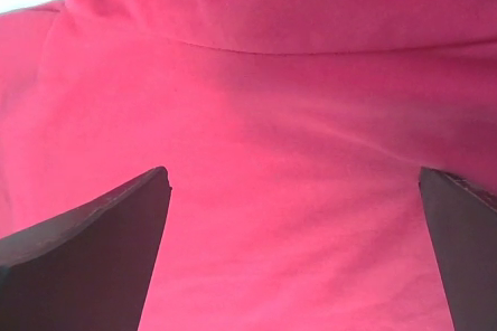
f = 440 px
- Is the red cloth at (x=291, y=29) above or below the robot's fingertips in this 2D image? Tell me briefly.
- The red cloth at (x=291, y=29) appears above the robot's fingertips in the 2D image.
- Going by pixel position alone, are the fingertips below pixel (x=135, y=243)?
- No.
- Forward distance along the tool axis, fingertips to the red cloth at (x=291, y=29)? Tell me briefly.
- Roughly 4 centimeters.
